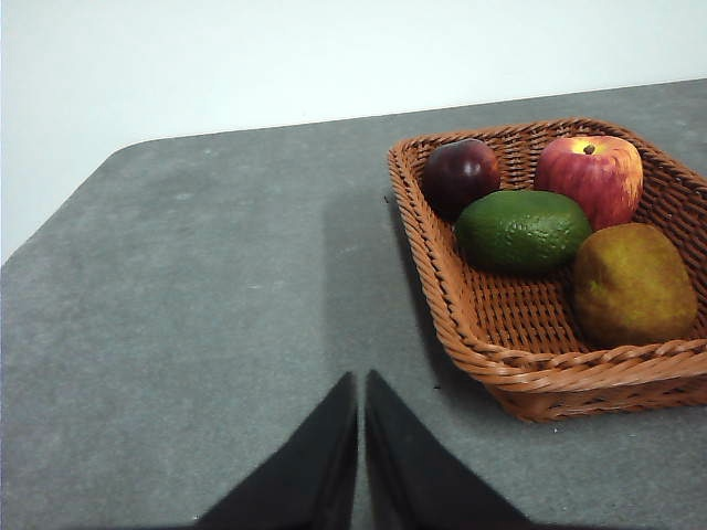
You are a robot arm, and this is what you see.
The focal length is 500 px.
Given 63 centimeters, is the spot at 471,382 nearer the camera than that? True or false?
true

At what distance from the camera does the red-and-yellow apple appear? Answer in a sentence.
From the lens, the red-and-yellow apple is about 32.9 centimeters away.

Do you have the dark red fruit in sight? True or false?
true

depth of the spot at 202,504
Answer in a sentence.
Looking through the camera, the spot at 202,504 is about 23.0 centimeters away.

